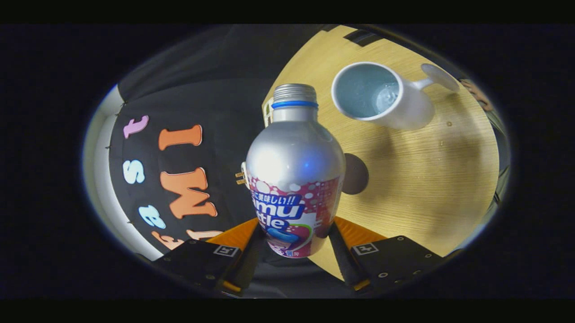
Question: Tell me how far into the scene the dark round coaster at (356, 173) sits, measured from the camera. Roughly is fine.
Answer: About 8 inches.

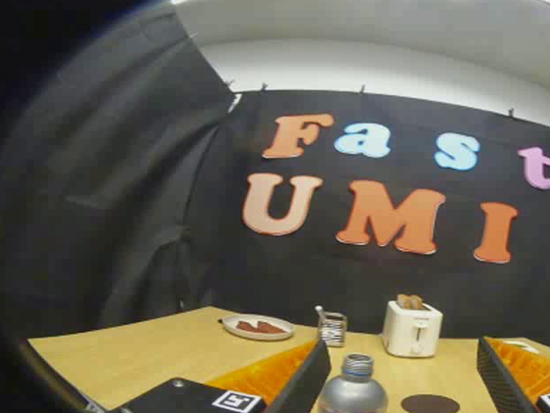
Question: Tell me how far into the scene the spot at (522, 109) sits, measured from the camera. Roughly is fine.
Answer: About 46 inches.

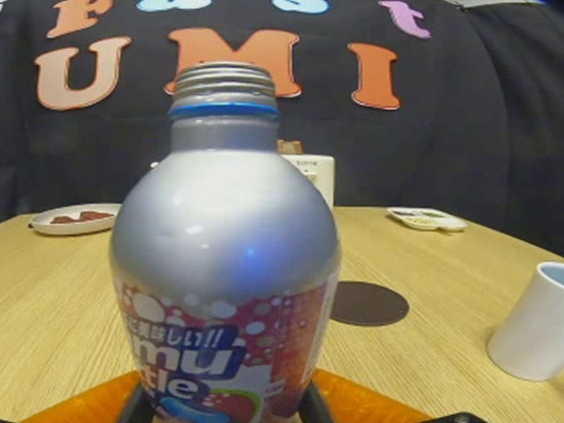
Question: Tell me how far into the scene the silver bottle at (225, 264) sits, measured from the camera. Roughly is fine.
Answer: About 3 inches.

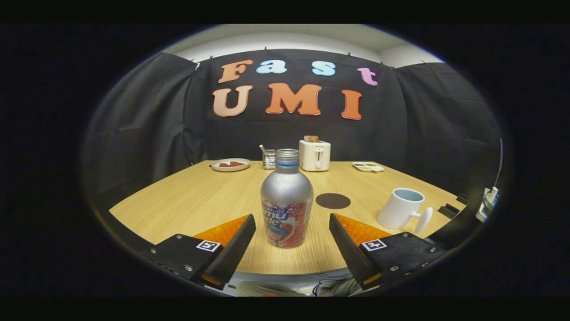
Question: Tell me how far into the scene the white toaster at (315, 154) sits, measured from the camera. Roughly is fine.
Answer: About 24 inches.

